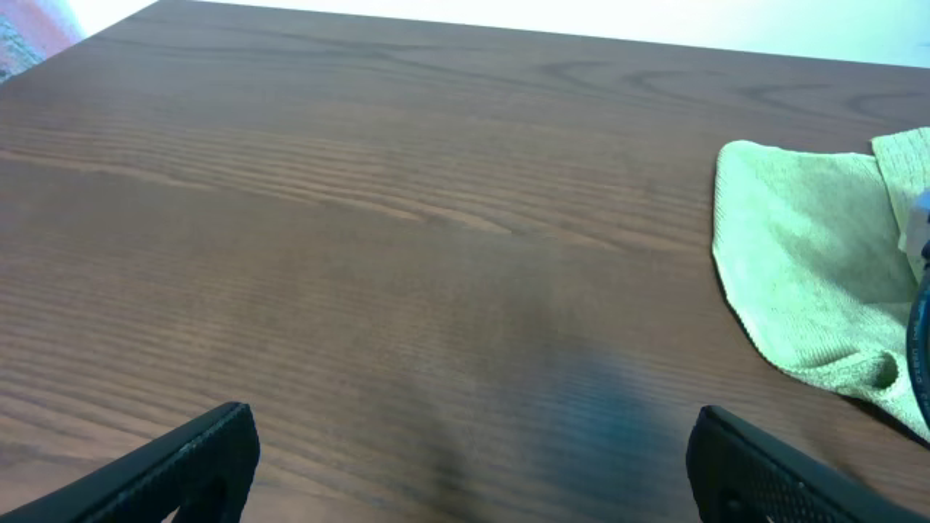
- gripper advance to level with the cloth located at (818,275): 18.7 cm
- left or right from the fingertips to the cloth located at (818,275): right
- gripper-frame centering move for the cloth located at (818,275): right by 21.8 cm, then down by 6.3 cm
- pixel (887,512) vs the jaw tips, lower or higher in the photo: lower
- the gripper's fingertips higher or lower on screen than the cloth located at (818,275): lower
